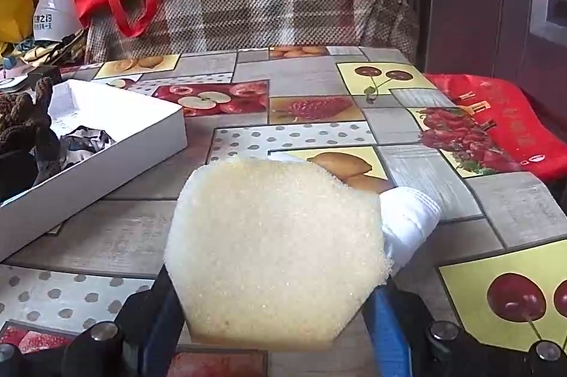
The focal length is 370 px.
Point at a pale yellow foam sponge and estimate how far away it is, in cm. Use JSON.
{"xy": [273, 251], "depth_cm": 10.4}
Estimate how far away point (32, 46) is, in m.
0.860
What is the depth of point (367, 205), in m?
0.112
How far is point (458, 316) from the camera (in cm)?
17.3
